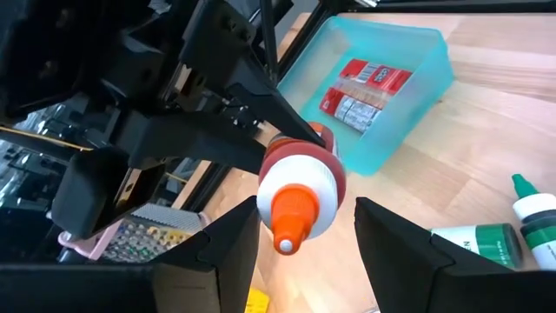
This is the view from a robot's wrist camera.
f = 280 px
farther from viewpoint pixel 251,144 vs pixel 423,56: pixel 423,56
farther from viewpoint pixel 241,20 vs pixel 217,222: pixel 241,20
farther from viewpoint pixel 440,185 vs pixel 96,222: pixel 440,185
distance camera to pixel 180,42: 130 mm
